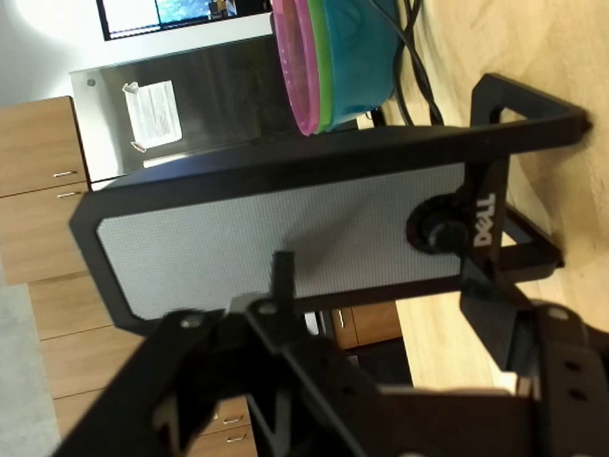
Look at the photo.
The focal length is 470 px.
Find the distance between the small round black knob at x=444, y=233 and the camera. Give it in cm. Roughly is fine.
15 centimeters.
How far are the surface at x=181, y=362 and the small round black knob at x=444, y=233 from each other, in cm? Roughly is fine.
9 centimeters.
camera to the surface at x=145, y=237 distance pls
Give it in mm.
156 millimeters.
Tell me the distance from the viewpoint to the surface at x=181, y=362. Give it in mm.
98 millimeters.
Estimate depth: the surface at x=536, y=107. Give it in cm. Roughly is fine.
17 centimeters.
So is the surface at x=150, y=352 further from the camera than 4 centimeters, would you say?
Yes.
